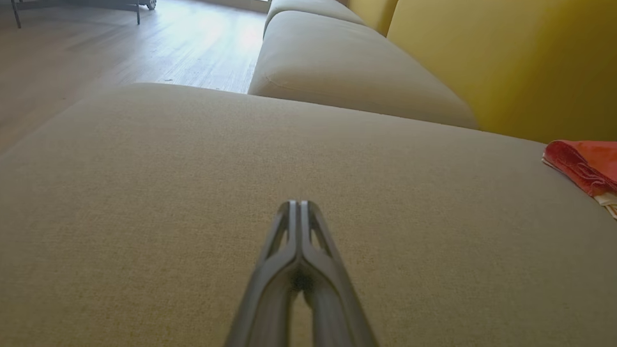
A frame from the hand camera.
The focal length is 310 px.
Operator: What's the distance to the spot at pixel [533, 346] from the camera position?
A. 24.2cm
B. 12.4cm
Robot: A.
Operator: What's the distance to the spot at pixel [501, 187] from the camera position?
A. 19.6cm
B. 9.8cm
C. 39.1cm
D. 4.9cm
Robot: C.
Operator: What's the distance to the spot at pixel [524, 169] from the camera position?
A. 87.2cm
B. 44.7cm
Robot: B.
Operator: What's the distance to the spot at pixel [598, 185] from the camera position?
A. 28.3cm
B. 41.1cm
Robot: B.
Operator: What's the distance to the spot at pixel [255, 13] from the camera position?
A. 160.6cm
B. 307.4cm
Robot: B.
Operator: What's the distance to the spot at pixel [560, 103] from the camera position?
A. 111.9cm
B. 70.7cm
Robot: B.
